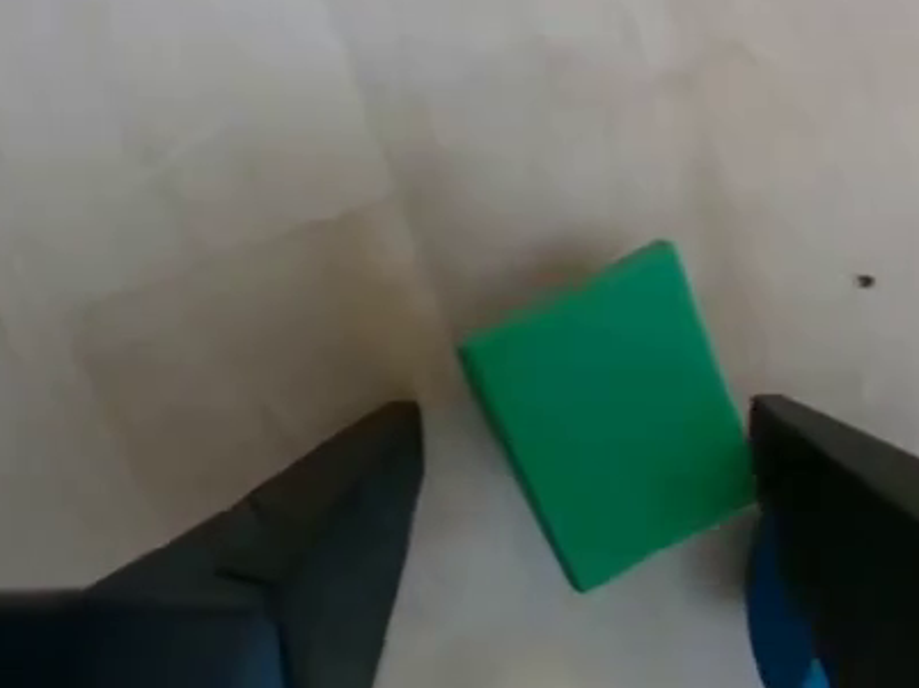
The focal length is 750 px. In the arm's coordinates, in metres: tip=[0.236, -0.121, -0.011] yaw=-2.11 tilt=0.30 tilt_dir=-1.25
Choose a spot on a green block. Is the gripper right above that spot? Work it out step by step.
Green block: at (594, 370)
Going straight down, the gripper lands at: (573, 432)
Offset right in the image: about -0.003 m
Offset up in the image: about 0.013 m
Image right, in the arm's axes = (cos(yaw), sin(yaw)) = (cos(-2.11), sin(-2.11)) = (-0.513, -0.858)
Image up, in the arm's axes = (-sin(yaw), cos(yaw)) = (0.858, -0.513)
Move = offset right * image right + offset up * image up = -0.003 * (-0.513, -0.858) + 0.013 * (0.858, -0.513) = (0.013, -0.004) m
Goal = tip + move = (0.236, -0.121) + (0.013, -0.004) = (0.249, -0.125) m
Length of the move = sqrt(0.013^2 + (-0.004)^2) = 0.014 m
Lined up (within 0.02 m)? 0.014 < 0.02, so yes
